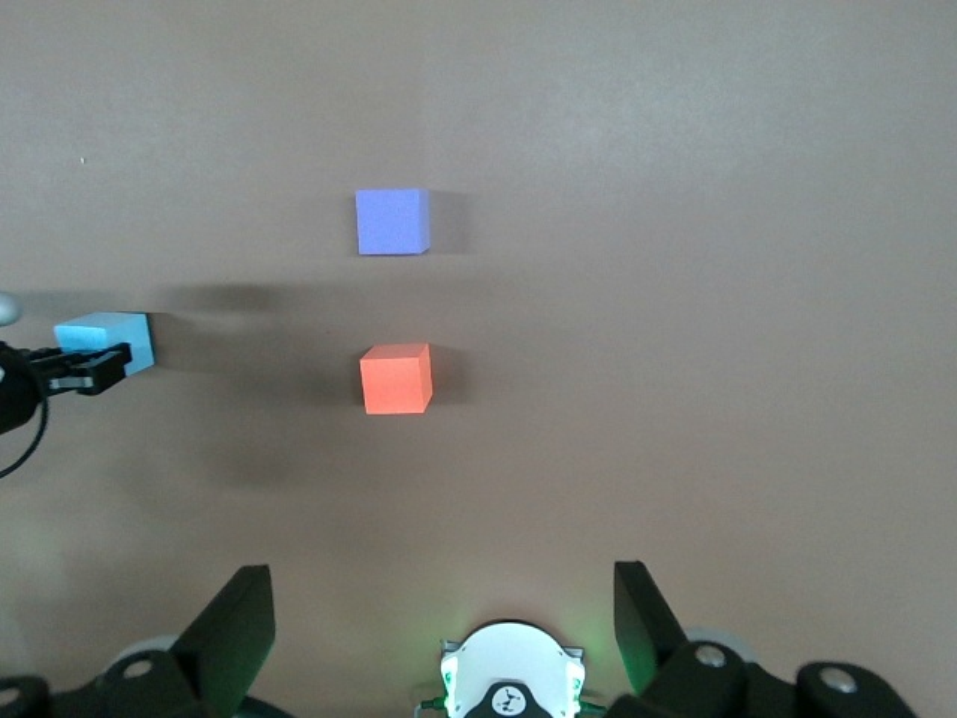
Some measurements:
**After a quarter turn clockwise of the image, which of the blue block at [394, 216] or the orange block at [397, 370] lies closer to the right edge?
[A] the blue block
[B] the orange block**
[A] the blue block

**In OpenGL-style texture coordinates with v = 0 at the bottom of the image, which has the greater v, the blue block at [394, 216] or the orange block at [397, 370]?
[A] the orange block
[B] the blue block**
[B] the blue block

